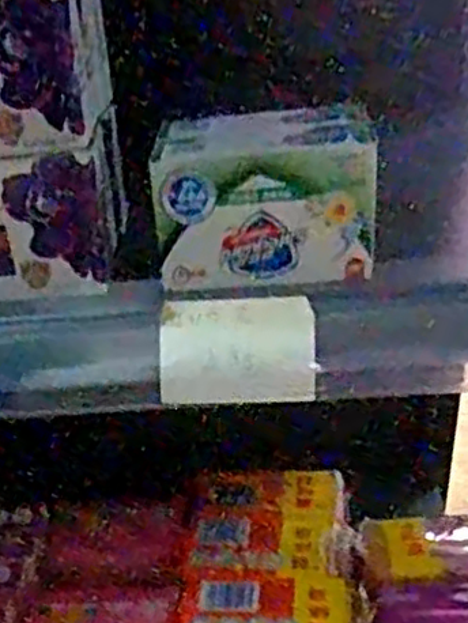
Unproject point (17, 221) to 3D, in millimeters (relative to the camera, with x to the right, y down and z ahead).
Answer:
(-98, -40, 386)

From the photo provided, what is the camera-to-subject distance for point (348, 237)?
1.272ft

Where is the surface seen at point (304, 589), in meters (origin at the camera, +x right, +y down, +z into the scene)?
(0.048, 0.185, 0.540)

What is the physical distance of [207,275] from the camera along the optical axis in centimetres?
39.1

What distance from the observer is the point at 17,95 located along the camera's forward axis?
1.213 ft

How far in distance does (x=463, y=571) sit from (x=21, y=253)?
1.181ft

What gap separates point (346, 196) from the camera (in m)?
0.380

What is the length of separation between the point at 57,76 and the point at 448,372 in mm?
213

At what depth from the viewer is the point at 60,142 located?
378 millimetres

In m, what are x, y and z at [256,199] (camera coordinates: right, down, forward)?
(0.009, -0.047, 0.382)

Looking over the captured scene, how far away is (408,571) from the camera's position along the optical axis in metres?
0.544

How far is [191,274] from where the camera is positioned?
0.391 metres

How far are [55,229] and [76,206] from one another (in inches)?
0.56

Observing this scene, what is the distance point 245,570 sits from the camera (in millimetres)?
566

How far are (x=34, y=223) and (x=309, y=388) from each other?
0.474ft

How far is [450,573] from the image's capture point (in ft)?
1.804

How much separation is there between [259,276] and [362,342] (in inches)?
2.17

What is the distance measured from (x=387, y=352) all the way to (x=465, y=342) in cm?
3.6
